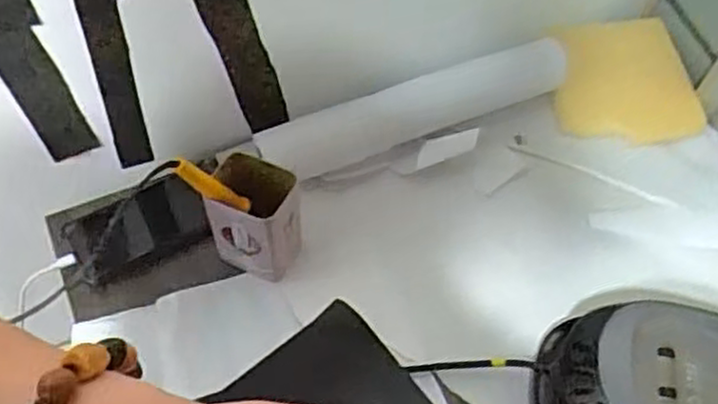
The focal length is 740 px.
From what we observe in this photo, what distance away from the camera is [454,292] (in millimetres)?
729

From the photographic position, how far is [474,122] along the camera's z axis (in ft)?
2.738

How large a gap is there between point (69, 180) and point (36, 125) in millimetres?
70

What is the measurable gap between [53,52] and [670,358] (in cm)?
57.2

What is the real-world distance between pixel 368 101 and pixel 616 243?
0.296m

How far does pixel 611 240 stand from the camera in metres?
0.746

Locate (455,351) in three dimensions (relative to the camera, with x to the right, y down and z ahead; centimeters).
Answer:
(9.0, 13.9, 69.4)

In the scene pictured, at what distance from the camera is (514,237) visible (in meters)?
0.759

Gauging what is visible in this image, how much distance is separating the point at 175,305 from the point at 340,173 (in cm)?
21.7

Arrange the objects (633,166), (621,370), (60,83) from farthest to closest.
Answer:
(633,166)
(60,83)
(621,370)

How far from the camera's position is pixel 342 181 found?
79.0 cm

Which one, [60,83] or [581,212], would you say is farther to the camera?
[581,212]

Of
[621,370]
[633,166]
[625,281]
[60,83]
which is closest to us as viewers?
[621,370]

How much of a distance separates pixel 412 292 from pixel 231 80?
10.95 inches

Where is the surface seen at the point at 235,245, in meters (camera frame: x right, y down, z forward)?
(-0.116, 0.041, 0.698)

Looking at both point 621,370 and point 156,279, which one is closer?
point 621,370

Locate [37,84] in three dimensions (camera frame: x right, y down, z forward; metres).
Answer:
(-0.283, -0.103, 0.654)

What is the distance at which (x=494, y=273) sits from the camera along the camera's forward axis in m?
0.739

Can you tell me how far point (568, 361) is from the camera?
0.650 meters

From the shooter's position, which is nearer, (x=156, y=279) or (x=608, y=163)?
(x=156, y=279)

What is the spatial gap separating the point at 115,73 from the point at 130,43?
4.0 cm

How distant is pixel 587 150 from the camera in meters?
0.832

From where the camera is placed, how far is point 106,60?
2.167ft
